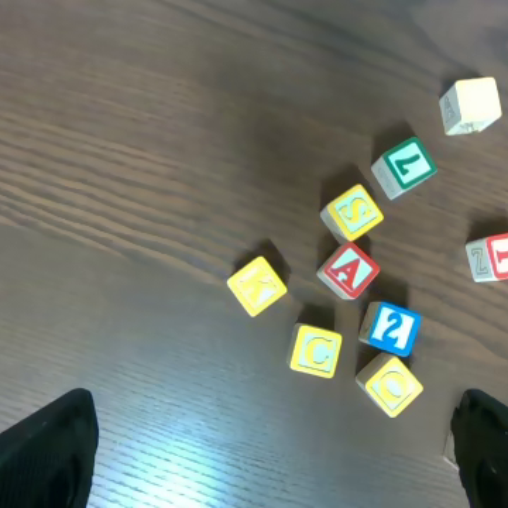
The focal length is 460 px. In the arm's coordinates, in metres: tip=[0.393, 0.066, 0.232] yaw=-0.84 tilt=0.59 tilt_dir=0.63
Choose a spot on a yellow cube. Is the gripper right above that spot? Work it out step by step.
Yellow cube: pixel (257, 287)
Where the gripper would land: (245, 344)
Gap right in the image ≈ 0.006 m
Gap up in the image ≈ 0.040 m
Image right, in the arm's axes = (cos(yaw), sin(yaw)) = (cos(-0.84), sin(-0.84)) = (0.667, -0.745)
Image up, in the arm's axes = (-sin(yaw), cos(yaw)) = (0.745, 0.667)
Move = gap right · image right + gap up · image up = 0.006 · (0.667, -0.745) + 0.040 · (0.745, 0.667) = (0.034, 0.022) m
New position = tip + move = (0.393, 0.066) + (0.034, 0.022) = (0.427, 0.088) m
Length of the move = √(0.034² + 0.022²) = 0.040 m
Lined up (within 0.02 m)? 0.040 ≥ 0.02, so no
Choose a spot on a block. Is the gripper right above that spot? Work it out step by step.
Block: pixel (470, 100)
Where the gripper would land: (245, 344)
Gap right in the image ≈ 0.157 m
Gap up in the image ≈ 0.175 m
Image right, in the arm's axes = (cos(yaw), sin(yaw)) = (cos(-0.84), sin(-0.84)) = (0.667, -0.745)
Image up, in the arm's axes = (-sin(yaw), cos(yaw)) = (0.745, 0.667)
Move = gap right · image right + gap up · image up = 0.157 · (0.667, -0.745) + 0.175 · (0.745, 0.667) = (0.235, 0.000) m
New position = tip + move = (0.393, 0.066) + (0.235, 0.000) = (0.628, 0.066) m
Length of the move = √(0.235² + 0.000²) = 0.235 m
Lined up (within 0.02 m)? 0.235 ≥ 0.02, so no
